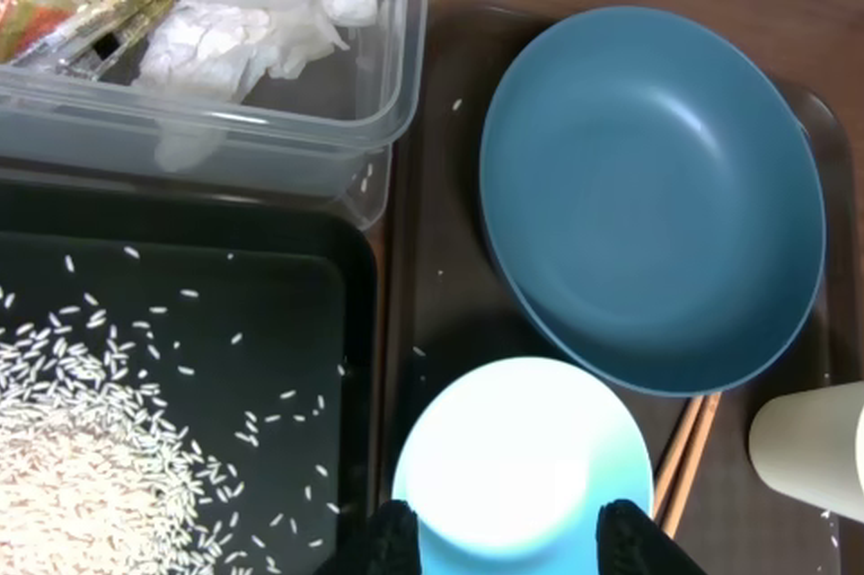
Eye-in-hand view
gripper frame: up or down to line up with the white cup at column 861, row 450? down
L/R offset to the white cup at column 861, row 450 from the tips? 16.4 cm right
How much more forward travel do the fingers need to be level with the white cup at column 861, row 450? ~14.2 cm
